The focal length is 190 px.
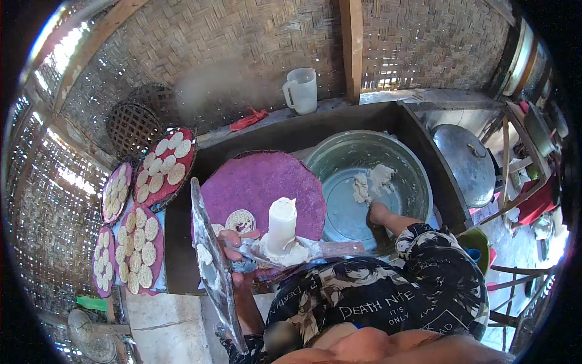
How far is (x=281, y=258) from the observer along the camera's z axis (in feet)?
0.799

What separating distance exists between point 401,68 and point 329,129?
1.639 ft

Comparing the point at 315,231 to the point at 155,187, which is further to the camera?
the point at 155,187

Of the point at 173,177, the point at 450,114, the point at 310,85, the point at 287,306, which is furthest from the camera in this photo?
the point at 450,114

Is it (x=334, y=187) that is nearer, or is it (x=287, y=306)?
(x=287, y=306)

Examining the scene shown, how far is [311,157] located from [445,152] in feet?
1.924

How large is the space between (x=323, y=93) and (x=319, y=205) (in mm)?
564

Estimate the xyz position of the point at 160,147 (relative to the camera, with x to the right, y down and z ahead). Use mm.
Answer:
(-555, -153, 638)

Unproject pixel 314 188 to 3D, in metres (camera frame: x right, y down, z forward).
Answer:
(0.059, 0.013, 0.470)

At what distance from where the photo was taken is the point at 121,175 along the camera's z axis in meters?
0.643

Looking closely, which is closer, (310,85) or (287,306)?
(287,306)

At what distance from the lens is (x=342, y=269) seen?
312mm

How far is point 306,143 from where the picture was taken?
0.795 m

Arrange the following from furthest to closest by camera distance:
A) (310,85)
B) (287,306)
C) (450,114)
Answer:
1. (450,114)
2. (310,85)
3. (287,306)

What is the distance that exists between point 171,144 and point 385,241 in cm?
86.4

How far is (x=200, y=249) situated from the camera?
0.713 feet

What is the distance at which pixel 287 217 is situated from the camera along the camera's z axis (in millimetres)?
203

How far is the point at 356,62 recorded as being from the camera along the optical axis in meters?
0.533

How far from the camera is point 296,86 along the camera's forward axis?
0.622m

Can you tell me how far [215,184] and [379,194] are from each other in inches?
22.66

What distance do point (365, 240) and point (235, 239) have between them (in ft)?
1.593

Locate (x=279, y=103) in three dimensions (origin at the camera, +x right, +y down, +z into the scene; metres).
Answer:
(-0.054, -0.356, 0.785)

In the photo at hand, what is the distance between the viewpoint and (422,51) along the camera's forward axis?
1.767 feet
